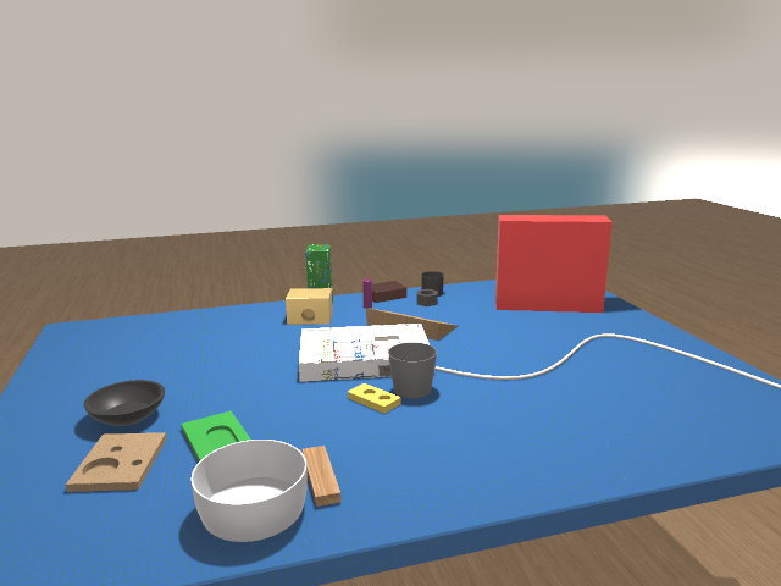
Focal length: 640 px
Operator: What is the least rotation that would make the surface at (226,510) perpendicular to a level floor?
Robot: 0 degrees
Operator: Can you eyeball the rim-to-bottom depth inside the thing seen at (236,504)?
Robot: 0.042 m
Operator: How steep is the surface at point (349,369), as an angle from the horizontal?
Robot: 90 degrees
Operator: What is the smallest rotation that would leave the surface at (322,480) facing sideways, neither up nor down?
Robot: 90 degrees
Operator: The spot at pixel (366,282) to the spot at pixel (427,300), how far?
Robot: 0.118 m
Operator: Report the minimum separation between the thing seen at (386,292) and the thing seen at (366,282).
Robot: 0.017 m
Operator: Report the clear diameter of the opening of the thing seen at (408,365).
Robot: 0.063 m
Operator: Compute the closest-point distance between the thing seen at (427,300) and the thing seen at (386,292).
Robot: 0.026 m
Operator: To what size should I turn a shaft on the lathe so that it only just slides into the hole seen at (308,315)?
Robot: 0.024 m
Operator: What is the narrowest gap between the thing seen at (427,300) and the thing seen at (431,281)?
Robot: 0.010 m
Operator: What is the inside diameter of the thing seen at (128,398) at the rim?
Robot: 0.086 m
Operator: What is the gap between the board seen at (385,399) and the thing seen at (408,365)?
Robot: 0.015 m
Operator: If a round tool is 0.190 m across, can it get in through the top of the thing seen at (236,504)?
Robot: no
